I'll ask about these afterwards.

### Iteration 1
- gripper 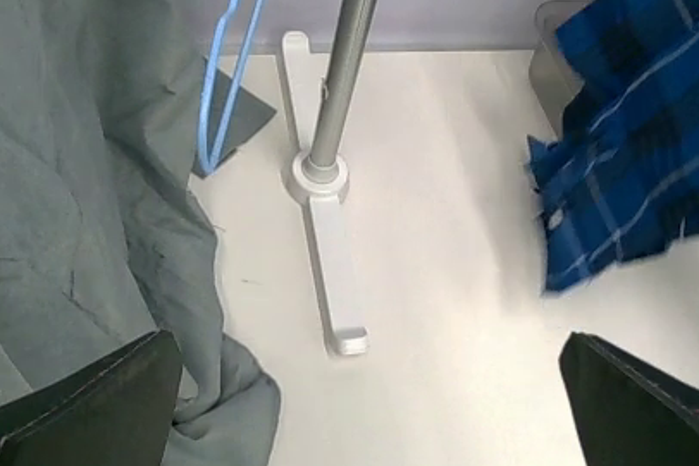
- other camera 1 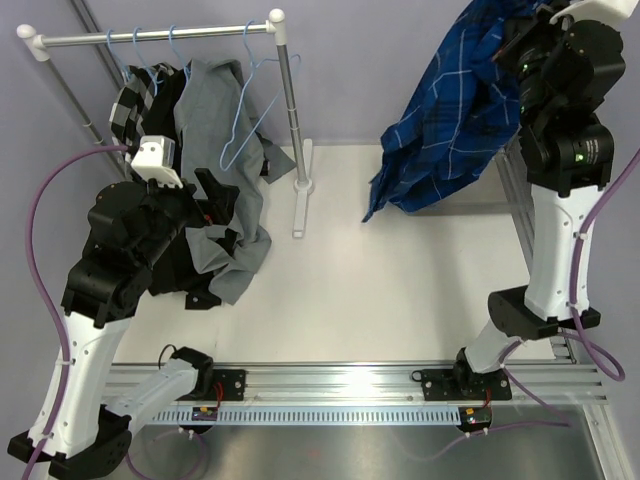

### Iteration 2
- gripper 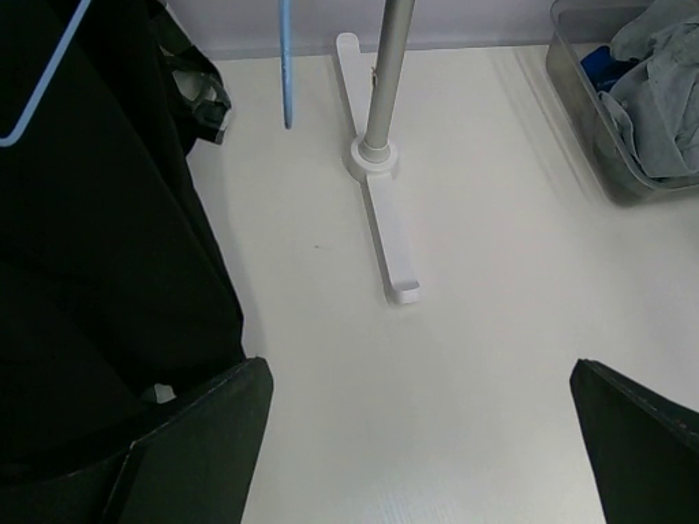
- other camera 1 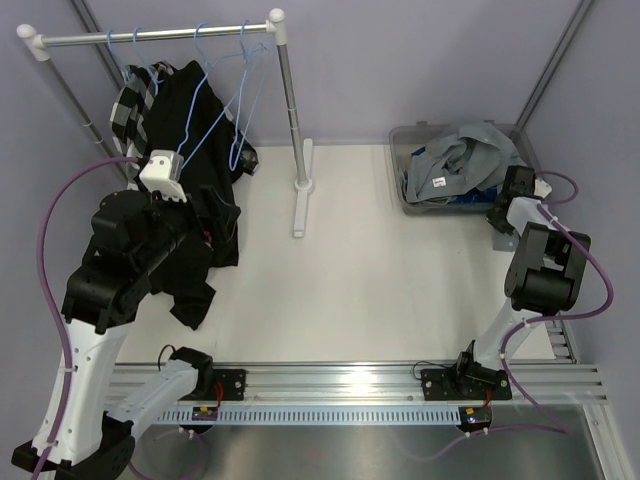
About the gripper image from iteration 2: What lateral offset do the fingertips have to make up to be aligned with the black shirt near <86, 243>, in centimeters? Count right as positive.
-20.0
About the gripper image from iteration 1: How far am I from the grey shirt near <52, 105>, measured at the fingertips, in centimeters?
23.4
